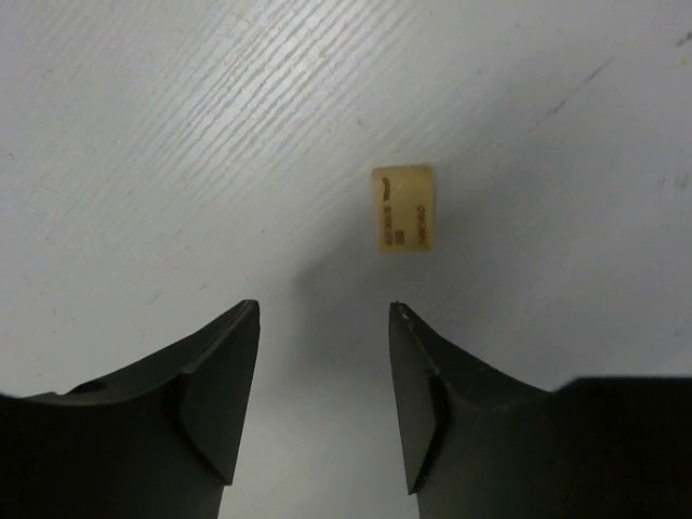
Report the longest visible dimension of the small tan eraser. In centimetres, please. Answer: It's about 3.4 cm long.
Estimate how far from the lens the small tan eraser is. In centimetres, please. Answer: It's about 16.2 cm away.
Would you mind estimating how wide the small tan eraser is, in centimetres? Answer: About 2.2 cm across.
